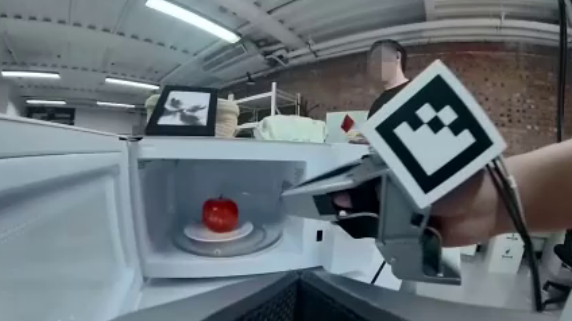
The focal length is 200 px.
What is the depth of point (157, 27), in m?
2.067
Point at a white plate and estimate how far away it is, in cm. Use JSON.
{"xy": [194, 231], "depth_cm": 40.0}
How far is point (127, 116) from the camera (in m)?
3.595
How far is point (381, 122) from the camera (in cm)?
11.7
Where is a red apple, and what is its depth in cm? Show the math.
Pixel: (219, 212)
Endpoints: (203, 214), (238, 214)
Size in pixels = 238 - 203 = 35 px
Actual size ≈ 7.6 cm
Distance = focal length · actual size / size in pixels = 200 · 7.6 / 35 = 43.4 cm
